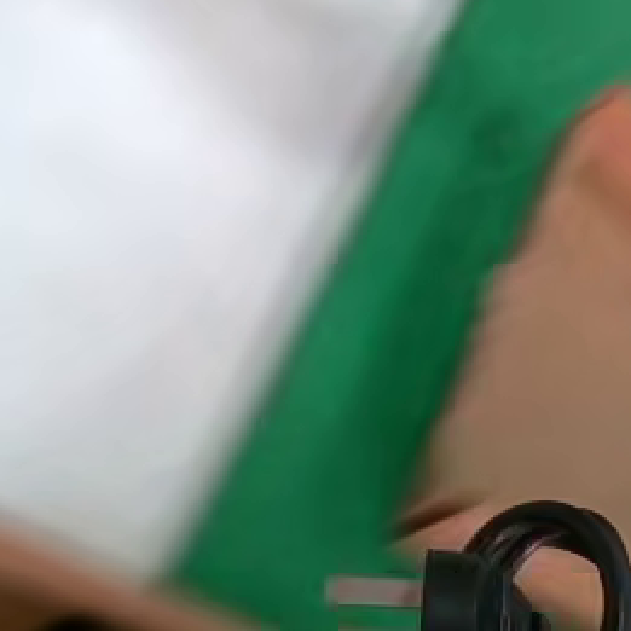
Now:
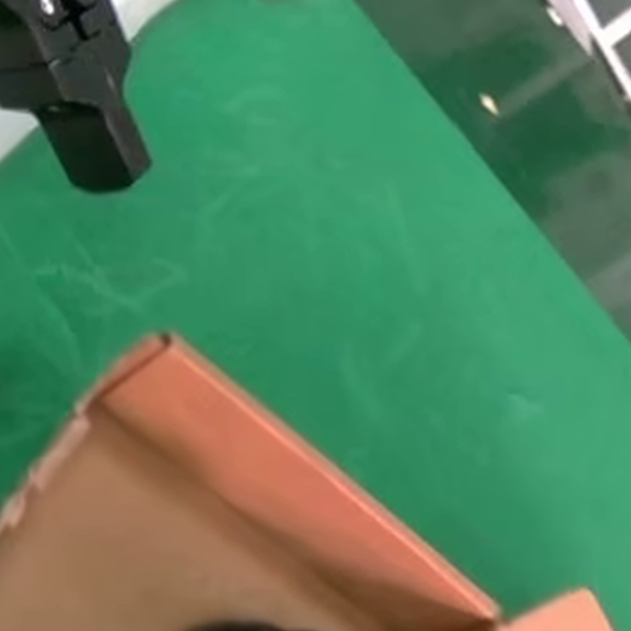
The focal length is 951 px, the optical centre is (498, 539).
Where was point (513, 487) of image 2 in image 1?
out of view
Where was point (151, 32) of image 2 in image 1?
out of view
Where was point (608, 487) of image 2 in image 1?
out of view
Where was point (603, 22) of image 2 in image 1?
out of view
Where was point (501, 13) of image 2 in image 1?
out of view
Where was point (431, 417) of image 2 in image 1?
out of view
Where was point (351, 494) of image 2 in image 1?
out of view
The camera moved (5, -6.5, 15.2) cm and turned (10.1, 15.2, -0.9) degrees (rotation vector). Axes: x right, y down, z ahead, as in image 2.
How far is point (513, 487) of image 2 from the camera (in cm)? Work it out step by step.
In image 1: out of view, so can't triangulate
Depth ≈ 52.2 cm
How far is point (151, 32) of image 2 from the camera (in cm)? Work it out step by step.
In image 1: out of view, so can't triangulate
Depth ≈ 42.6 cm
